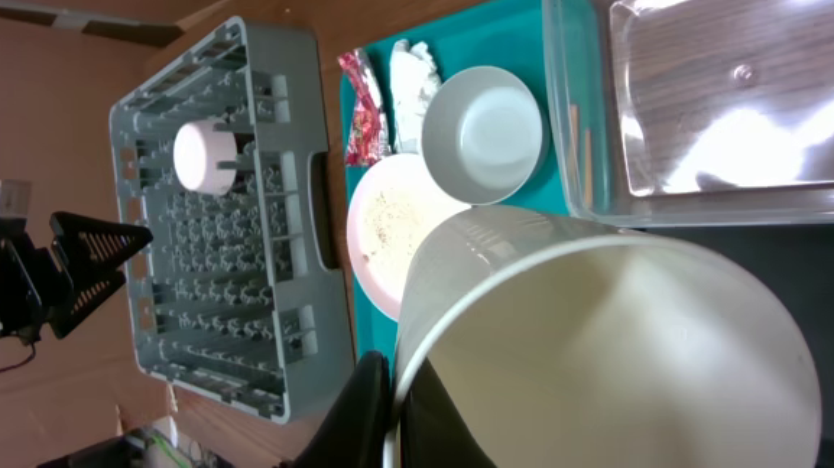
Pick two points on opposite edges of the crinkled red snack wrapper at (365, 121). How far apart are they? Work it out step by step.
Physical size ≈ 12.7 cm
Edges: (360, 49), (369, 164)
Size in pixels = sqrt((369 - 360)^2 + (164 - 49)^2) = 115 px
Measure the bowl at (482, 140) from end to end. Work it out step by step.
Physical size ≈ 11.4 cm
Edges: (436, 181), (528, 89)
Size in pixels = sqrt((528 - 436)^2 + (181 - 89)^2) = 130 px
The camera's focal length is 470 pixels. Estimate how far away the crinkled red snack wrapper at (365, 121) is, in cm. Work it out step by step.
Depth = focal length * physical size / size in pixels = 470 * 12.7 / 115 = 51.9 cm
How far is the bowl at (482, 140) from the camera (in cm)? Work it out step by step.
Depth = focal length * physical size / size in pixels = 470 * 11.4 / 130 = 41.2 cm
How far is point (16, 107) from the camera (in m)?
0.851
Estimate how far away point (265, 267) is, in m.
0.705
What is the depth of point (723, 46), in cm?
32.3
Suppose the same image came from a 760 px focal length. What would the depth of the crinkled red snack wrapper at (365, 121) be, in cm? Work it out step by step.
Depth = focal length * physical size / size in pixels = 760 * 12.7 / 115 = 83.9 cm
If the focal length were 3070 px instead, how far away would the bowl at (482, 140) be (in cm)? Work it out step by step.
Depth = focal length * physical size / size in pixels = 3070 * 11.4 / 130 = 269.2 cm
